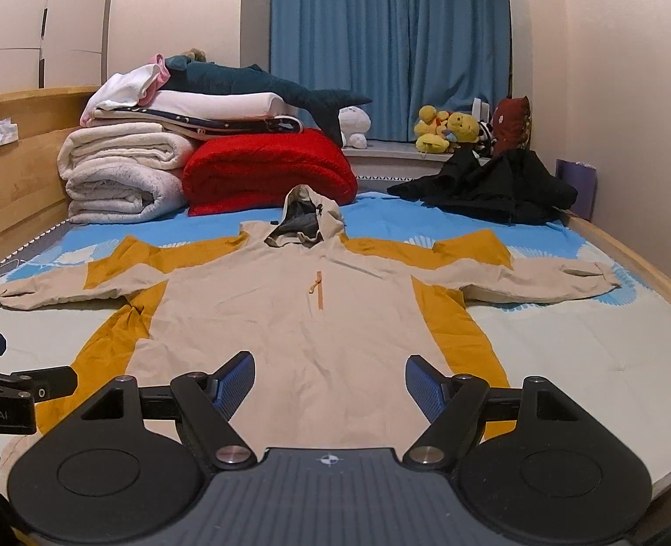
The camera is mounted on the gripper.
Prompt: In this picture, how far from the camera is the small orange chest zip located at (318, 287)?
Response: ~58.4 cm

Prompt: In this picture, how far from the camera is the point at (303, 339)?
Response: ~45.2 cm

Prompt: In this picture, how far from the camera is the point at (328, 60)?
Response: ~182.3 cm

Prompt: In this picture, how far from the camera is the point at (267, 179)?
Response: ~100.0 cm

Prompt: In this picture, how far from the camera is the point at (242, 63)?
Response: ~134.2 cm

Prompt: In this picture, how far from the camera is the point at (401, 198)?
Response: ~121.6 cm

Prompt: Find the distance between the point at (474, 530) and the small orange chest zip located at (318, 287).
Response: ~55.0 cm

